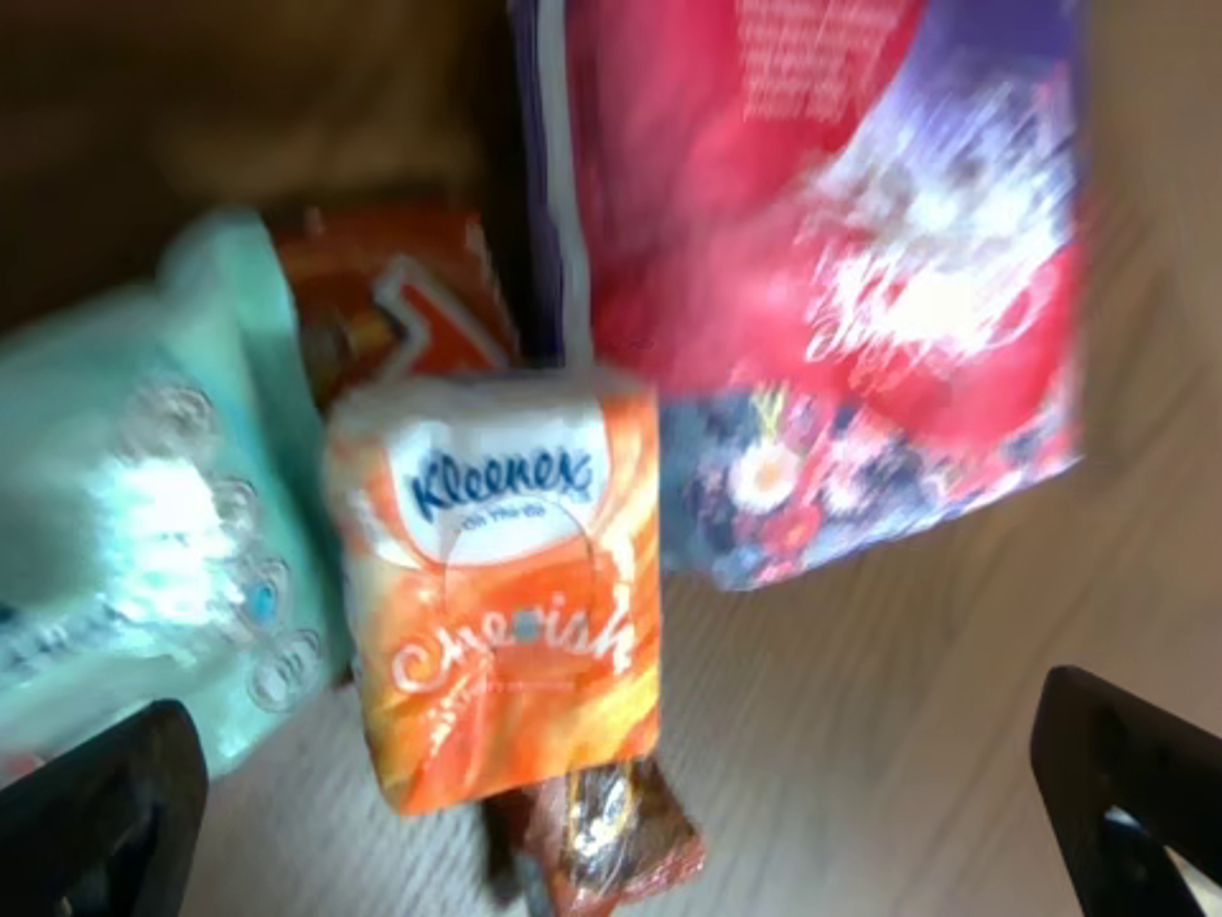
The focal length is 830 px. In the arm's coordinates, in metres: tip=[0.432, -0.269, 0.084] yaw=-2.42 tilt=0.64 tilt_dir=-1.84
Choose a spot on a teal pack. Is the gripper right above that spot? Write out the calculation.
Teal pack: at (62, 559)
Going straight down, the gripper lands at: (448, 648)
Error right in the image ≈ -0.052 m
Error up in the image ≈ 0.020 m
Image right, in the arm's axes = (cos(yaw), sin(yaw)) = (cos(-2.42), sin(-2.42)) = (-0.751, -0.661)
Image up, in the arm's axes = (-sin(yaw), cos(yaw)) = (0.661, -0.751)
Move = error right * image right + error up * image up = -0.052 * (-0.751, -0.661) + 0.020 * (0.661, -0.751) = (0.052, 0.019) m
New position = tip + move = (0.432, -0.269) + (0.052, 0.019) = (0.484, -0.250) m
Length of the move = sqrt(0.052^2 + 0.019^2) = 0.055 m
Lined up (within 0.02 m)? 0.055 >= 0.02, so no
